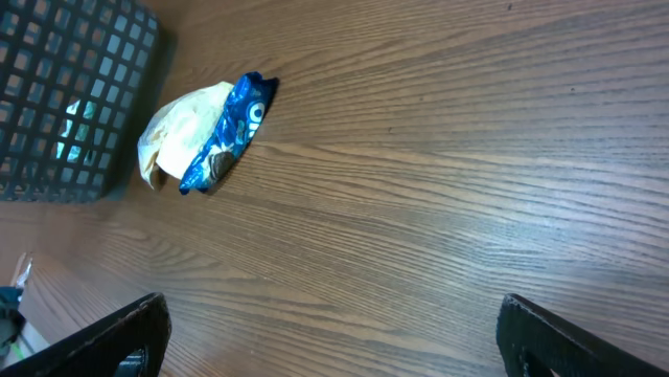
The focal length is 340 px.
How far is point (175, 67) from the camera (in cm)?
60.6
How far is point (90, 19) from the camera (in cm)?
49.0
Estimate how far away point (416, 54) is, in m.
0.346
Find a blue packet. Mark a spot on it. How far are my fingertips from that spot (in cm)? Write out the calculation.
Where the fingertips would meet: at (330, 311), depth: about 9.5 cm
Blue packet: at (249, 97), depth: about 42.0 cm
Forward = object depth - fingertip depth = 42.0 - 9.5 = 32.5 cm
Right of the fingertips: about -10.2 cm
Down from the fingertips: about -14.5 cm
Total distance = sqrt(forward^2 + right^2 + down^2) = sqrt(32.5^2 + (-10.2)^2 + (-14.5)^2) = 37.0 cm
